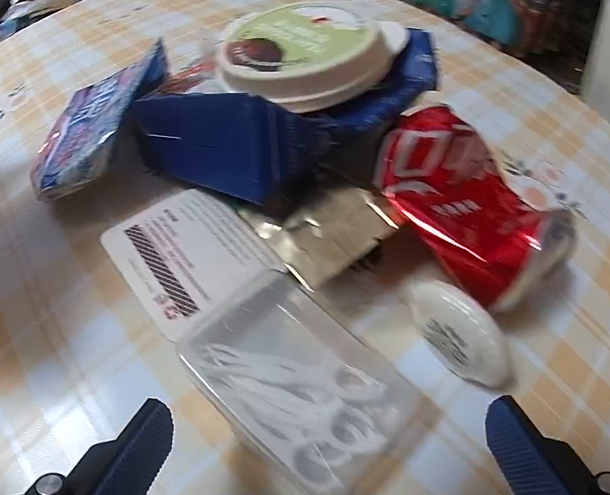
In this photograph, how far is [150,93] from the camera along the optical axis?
20.4 centimetres

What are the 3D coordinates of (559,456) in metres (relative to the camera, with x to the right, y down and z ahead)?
(0.058, 0.046, 0.067)

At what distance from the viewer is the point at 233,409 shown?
5.49 inches

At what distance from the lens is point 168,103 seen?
16.7 centimetres

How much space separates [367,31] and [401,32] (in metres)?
0.043

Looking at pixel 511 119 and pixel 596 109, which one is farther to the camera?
pixel 596 109

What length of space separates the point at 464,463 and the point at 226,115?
0.548ft

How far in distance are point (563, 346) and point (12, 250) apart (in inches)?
12.09

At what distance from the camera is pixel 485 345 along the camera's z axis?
131 millimetres

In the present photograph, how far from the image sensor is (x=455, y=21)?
41.2 centimetres

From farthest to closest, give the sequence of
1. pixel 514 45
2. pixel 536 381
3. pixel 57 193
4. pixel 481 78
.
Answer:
pixel 514 45 → pixel 481 78 → pixel 57 193 → pixel 536 381

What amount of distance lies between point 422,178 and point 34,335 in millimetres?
199

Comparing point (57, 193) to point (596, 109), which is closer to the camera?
point (57, 193)

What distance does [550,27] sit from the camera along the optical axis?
386 millimetres

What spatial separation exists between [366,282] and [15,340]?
178mm

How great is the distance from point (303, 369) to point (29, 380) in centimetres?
13.0

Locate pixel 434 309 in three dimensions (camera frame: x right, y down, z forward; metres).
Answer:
(0.050, 0.023, 0.144)

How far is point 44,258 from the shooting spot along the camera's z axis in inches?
7.15

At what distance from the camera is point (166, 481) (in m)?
0.125

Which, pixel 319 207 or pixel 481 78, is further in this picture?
pixel 481 78

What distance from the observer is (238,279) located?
0.532ft

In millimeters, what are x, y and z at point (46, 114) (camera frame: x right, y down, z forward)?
(-214, -116, 262)

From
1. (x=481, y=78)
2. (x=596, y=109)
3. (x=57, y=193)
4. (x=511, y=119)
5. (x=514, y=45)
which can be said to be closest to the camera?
(x=57, y=193)
